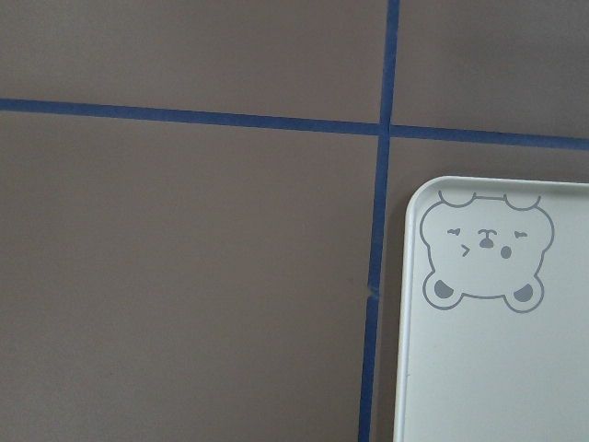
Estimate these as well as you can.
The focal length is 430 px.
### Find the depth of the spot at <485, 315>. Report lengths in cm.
About 35.8 cm.

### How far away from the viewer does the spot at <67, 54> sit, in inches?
About 13.8 in.

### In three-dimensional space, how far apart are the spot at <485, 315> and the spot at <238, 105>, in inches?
About 10.6 in.

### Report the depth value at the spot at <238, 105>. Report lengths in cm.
About 35.4 cm.

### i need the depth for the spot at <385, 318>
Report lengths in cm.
About 35.8 cm.

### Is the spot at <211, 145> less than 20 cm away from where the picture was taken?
No.

